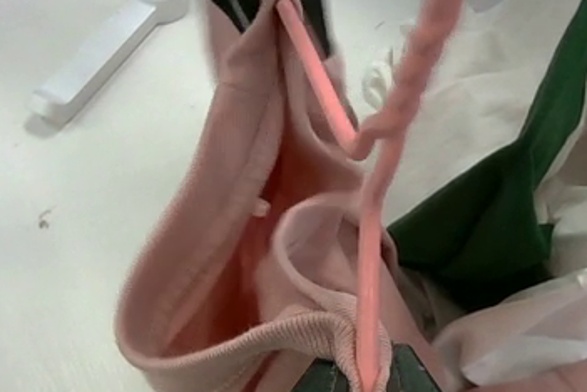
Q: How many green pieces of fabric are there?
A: Just one.
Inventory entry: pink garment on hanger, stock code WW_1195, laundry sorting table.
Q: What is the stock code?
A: The stock code is WW_1195.
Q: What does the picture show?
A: A pink garment with ribbed edges is held on a pink hanger over a white surface, with green and white fabric lying to the right.
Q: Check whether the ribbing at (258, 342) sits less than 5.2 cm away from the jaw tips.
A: Yes
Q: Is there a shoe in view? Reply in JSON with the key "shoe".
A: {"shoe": false}
